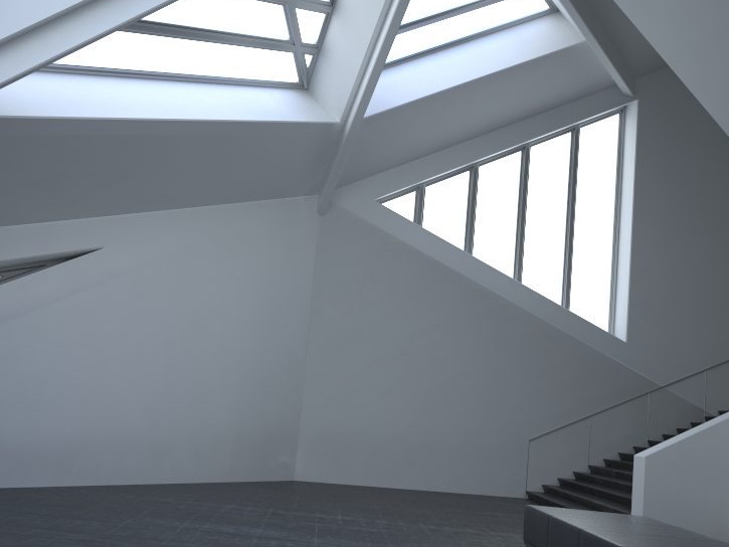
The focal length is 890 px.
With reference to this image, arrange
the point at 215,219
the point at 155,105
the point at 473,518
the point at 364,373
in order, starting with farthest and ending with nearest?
the point at 364,373, the point at 215,219, the point at 473,518, the point at 155,105

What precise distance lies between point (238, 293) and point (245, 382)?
1710 millimetres

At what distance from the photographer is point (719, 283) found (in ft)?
72.4

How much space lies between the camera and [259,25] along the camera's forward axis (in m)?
15.0

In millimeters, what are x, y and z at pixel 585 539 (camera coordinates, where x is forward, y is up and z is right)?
(8610, -2537, 2103)

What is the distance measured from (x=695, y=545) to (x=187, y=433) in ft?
30.1

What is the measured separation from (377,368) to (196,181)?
6187 millimetres

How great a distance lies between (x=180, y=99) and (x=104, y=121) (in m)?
2.03

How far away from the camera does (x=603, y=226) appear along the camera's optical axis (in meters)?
21.9

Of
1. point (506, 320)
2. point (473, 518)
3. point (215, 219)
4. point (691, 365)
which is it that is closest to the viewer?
point (473, 518)

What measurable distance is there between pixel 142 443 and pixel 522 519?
6.42m

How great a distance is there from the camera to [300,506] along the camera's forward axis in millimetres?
13446

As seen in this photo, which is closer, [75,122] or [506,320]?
[75,122]

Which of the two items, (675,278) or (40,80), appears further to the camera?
(675,278)

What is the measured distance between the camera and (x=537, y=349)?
20.3 meters

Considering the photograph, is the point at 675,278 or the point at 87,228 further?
the point at 675,278

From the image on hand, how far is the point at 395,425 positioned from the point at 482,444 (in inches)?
80.5

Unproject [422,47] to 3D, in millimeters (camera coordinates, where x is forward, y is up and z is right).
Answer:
(18624, 4656, 1192)

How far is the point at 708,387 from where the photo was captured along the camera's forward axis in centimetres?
2161

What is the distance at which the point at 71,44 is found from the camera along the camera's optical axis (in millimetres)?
10162

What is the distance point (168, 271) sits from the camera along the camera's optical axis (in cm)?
1482

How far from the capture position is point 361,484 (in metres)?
18.6

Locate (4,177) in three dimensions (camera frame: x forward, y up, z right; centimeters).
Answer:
(1153, 127, -476)
